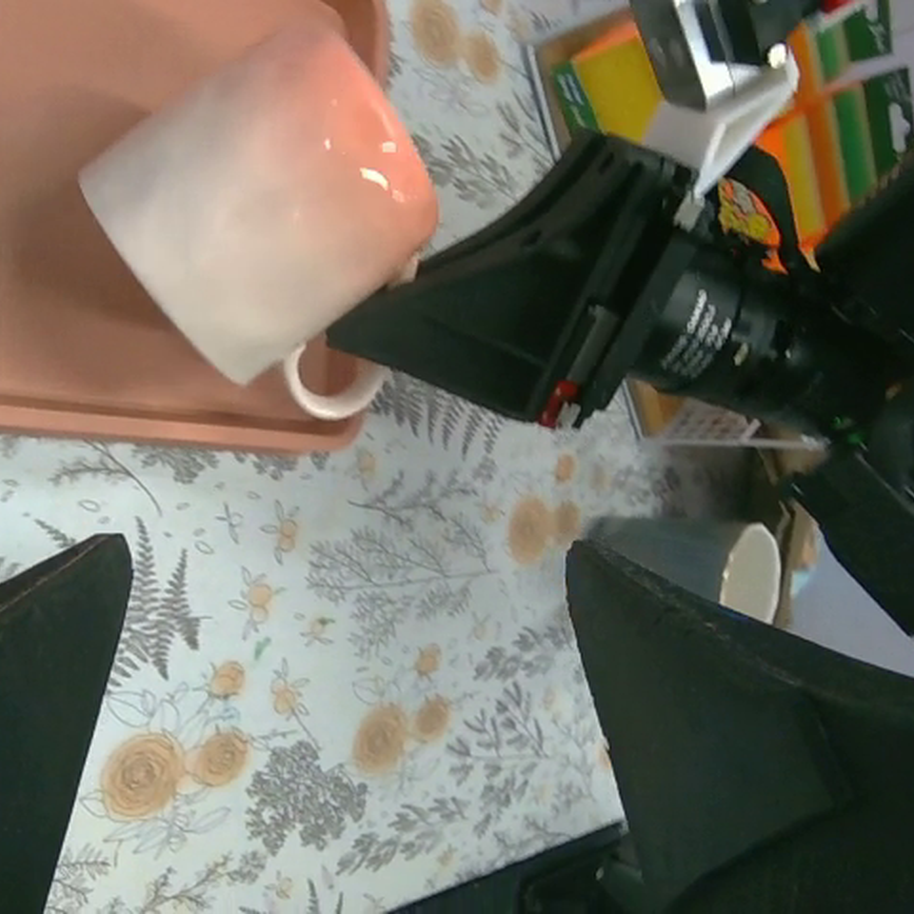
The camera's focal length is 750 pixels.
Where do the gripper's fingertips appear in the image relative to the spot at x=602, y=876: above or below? Above.
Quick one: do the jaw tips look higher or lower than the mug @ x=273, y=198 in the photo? Lower.
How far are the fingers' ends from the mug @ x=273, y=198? 0.114 m.
